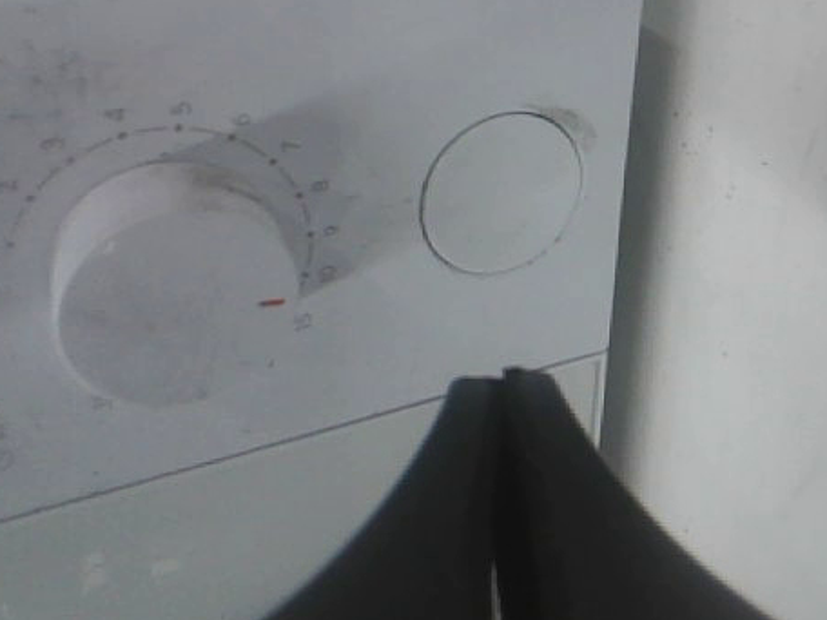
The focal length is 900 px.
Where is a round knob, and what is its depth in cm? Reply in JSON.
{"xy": [176, 285], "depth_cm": 14.0}
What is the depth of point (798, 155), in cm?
16.4
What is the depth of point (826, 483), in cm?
17.0
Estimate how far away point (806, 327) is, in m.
0.17
